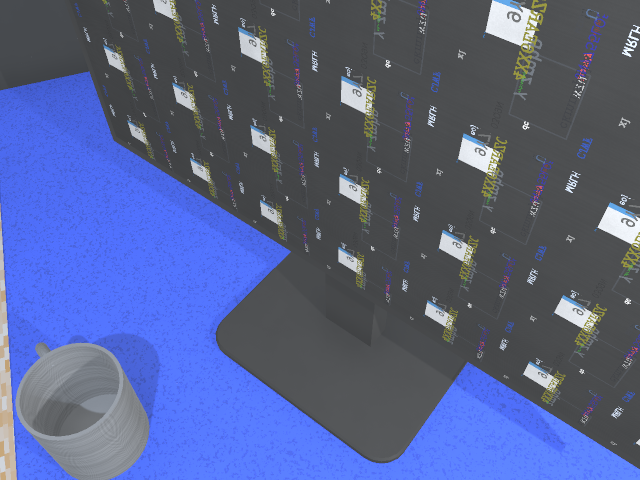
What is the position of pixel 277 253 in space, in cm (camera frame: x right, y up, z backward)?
(-4.7, -1.5, -72.2)

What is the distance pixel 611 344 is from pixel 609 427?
0.298ft

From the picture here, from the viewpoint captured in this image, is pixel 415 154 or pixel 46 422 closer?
pixel 415 154

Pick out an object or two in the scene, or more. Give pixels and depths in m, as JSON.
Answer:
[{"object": "mug", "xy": [76, 404], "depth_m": 0.605}]

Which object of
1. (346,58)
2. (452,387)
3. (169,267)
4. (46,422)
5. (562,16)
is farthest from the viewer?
(169,267)

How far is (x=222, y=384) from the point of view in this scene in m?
0.625

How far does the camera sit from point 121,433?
535mm

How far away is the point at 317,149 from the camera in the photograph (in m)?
0.464

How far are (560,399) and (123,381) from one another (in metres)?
0.336

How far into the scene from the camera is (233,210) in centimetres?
61.3

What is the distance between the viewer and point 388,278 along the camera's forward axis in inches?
20.28

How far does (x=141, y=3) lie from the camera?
48.6cm

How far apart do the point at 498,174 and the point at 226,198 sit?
30.2 cm

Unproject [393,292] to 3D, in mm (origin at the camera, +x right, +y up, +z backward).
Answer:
(59, -42, -524)

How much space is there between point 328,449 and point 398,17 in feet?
1.283

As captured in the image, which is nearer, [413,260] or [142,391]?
[413,260]

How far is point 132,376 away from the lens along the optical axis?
632 millimetres

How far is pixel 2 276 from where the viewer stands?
69.59 inches
